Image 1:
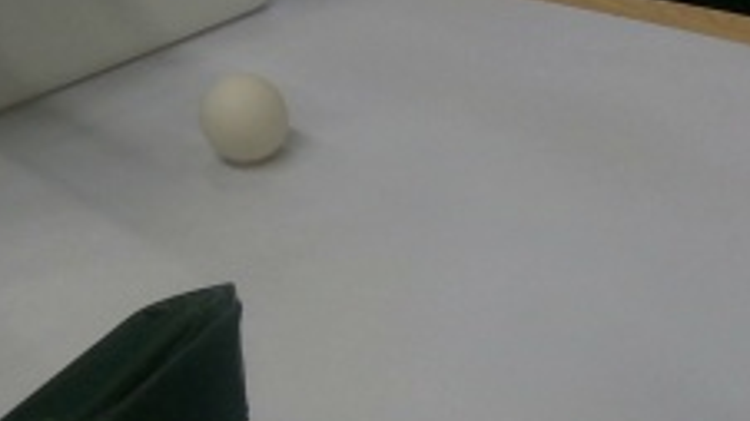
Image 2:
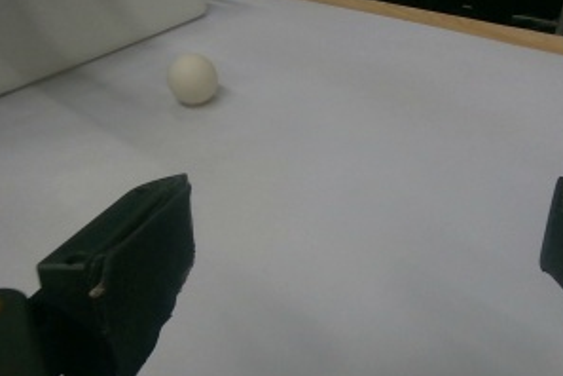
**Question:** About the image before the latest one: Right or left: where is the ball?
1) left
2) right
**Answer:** 1

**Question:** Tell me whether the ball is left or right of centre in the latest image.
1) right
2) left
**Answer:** 2

